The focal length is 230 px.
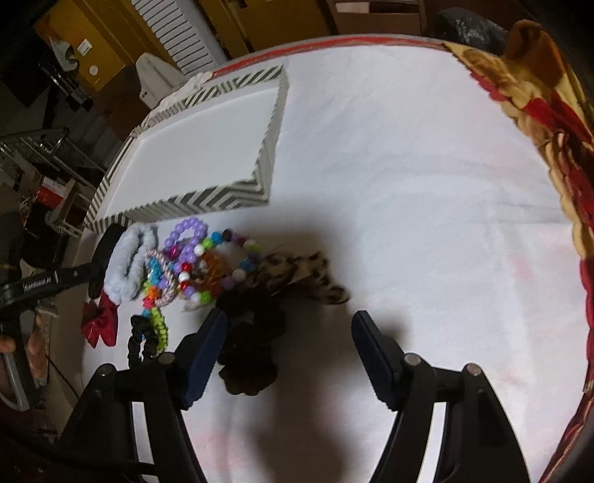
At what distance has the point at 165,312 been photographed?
0.19 meters

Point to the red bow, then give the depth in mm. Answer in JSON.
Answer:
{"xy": [100, 323], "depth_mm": 195}

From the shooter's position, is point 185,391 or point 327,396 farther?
point 327,396

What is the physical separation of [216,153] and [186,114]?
0.17 metres

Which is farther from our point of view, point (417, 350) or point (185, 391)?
point (417, 350)

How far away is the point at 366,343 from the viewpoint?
0.289ft

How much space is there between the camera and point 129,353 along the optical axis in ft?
0.56

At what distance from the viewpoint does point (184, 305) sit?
0.597ft

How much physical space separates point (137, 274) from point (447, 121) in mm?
362

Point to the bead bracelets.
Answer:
(196, 256)

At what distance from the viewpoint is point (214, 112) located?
296 millimetres

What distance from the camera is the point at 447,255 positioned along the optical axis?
0.13 metres

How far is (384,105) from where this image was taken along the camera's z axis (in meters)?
0.20

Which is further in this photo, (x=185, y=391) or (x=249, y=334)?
(x=249, y=334)

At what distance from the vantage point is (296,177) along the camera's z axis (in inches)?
7.73

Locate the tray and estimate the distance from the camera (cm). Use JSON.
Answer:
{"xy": [208, 201], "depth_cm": 18.8}

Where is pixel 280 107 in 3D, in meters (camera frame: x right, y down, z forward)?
(-0.007, -0.173, 0.229)

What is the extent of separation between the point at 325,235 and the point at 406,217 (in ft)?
0.21

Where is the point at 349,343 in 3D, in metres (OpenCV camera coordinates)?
(0.041, 0.058, 0.136)

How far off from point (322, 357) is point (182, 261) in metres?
0.13
